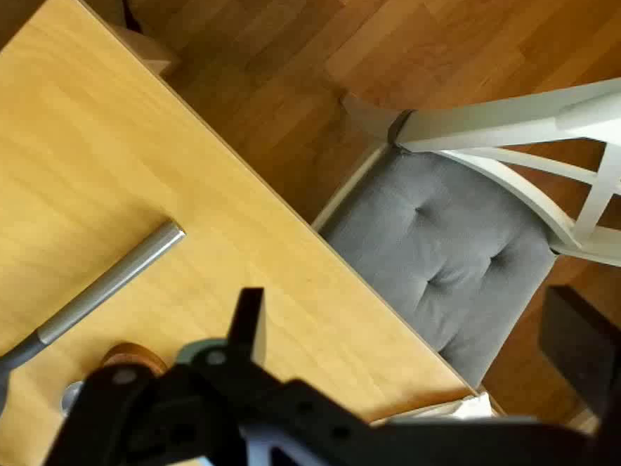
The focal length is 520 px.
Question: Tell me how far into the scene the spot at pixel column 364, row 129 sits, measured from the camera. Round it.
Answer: roughly 95cm

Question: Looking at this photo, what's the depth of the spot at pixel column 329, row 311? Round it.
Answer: roughly 53cm

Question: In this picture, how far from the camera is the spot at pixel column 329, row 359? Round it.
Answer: roughly 55cm

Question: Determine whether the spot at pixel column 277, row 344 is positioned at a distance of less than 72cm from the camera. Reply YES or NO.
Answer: YES

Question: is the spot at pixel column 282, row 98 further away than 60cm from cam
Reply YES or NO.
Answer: YES

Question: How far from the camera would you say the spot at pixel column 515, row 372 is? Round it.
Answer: roughly 160cm

